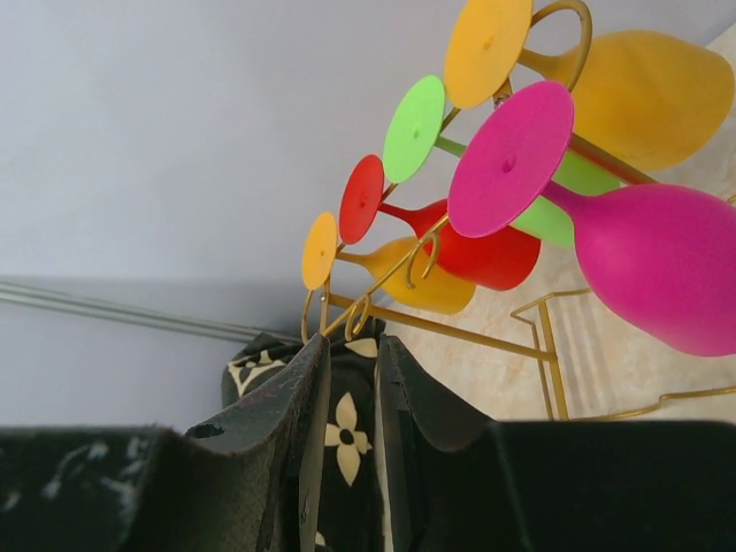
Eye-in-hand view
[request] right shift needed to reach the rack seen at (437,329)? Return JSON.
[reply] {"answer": true}
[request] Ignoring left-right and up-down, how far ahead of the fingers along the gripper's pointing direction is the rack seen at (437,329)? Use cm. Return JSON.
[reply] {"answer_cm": 16.9}
